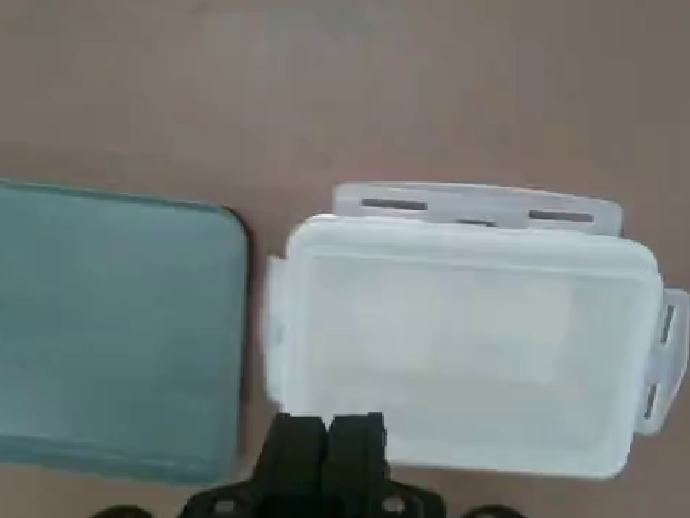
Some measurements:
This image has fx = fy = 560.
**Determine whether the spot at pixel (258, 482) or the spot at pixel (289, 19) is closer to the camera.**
the spot at pixel (258, 482)

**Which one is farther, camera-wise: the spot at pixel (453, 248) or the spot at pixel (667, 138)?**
the spot at pixel (667, 138)

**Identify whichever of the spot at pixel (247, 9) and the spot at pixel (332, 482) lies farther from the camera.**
the spot at pixel (247, 9)

